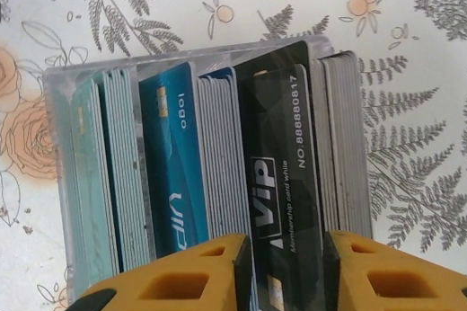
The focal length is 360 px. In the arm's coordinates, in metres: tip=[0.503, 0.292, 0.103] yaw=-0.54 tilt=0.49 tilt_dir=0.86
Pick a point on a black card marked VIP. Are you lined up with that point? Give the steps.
Black card marked VIP: pixel (284, 166)
Going straight down, the gripper lands at: (282, 231)
Offset right in the picture: about 0.001 m
Offset up in the picture: about 0.020 m
Picture right, in the arm's axes = (cos(yaw), sin(yaw)) = (cos(-0.54), sin(-0.54)) = (0.858, -0.514)
Picture up, in the arm's axes = (-sin(yaw), cos(yaw)) = (0.514, 0.858)
Move = offset right * picture right + offset up * picture up = 0.001 * (0.858, -0.514) + 0.020 * (0.514, 0.858) = (0.011, 0.017) m
New position = tip + move = (0.503, 0.292) + (0.011, 0.017) = (0.514, 0.309) m
Distance to move = sqrt(0.011^2 + 0.017^2) = 0.02025 m
Lined up (within 0.02 m)? 0.02025 >= 0.02, so no
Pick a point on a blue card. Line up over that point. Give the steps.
Blue card: pixel (172, 166)
Going straight down, the gripper lands at: (282, 231)
Offset right in the picture: about -0.037 m
Offset up in the picture: about 0.019 m
Picture right, in the arm's axes = (cos(yaw), sin(yaw)) = (cos(-0.54), sin(-0.54)) = (0.858, -0.514)
Picture up, in the arm's axes = (-sin(yaw), cos(yaw)) = (0.514, 0.858)
Move = offset right * picture right + offset up * picture up = -0.037 * (0.858, -0.514) + 0.019 * (0.514, 0.858) = (-0.022, 0.035) m
New position = tip + move = (0.503, 0.292) + (-0.022, 0.035) = (0.481, 0.327) m
Distance to move = sqrt((-0.022)^2 + 0.035^2) = 0.041 m
Lined up to begin with (within 0.02 m)? 0.041 >= 0.02, so no
